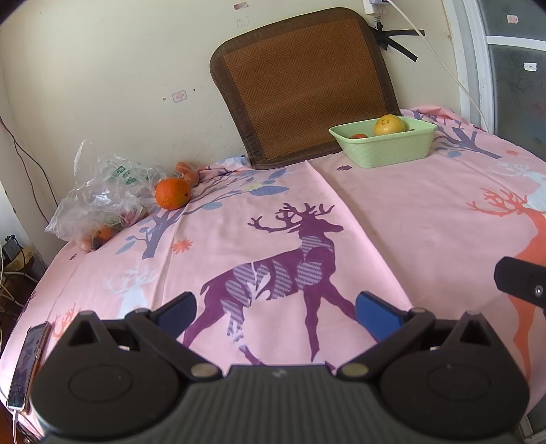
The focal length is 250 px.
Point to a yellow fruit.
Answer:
(389, 125)

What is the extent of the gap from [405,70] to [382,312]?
656mm

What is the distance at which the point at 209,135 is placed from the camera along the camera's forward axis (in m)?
0.56

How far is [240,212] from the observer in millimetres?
365

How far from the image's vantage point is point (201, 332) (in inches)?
8.11

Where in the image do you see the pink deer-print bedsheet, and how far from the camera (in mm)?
[392,219], 259 mm

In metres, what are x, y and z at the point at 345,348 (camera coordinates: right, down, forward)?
(0.047, 0.080, 0.163)

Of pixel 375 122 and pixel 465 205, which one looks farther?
pixel 375 122

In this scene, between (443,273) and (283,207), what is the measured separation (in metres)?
0.22

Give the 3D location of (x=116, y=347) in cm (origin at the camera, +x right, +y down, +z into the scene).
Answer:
(-4.9, 3.4, 6.0)

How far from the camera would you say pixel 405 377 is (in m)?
0.05

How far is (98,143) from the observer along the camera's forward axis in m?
0.52

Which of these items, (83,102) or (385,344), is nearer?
(385,344)

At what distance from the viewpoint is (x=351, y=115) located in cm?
53.7

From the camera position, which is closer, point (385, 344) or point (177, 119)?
point (385, 344)

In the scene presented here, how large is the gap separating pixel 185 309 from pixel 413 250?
0.20 meters

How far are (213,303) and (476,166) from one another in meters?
0.41

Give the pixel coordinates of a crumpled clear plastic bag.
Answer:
[99, 191]

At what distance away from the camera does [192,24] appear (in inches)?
15.83

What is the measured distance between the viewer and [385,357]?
6.4cm
